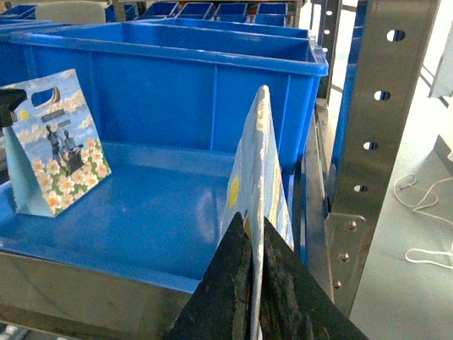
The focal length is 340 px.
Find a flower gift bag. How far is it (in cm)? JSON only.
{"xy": [57, 161], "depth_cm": 39.6}
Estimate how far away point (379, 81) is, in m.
0.281
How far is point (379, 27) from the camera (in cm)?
26.1
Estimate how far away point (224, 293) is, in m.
0.068
